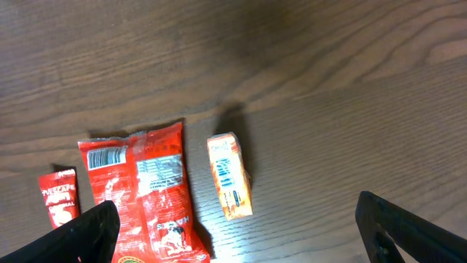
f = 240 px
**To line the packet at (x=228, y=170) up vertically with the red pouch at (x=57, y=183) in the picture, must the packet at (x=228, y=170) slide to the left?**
yes

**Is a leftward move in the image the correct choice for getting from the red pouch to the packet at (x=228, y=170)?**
no

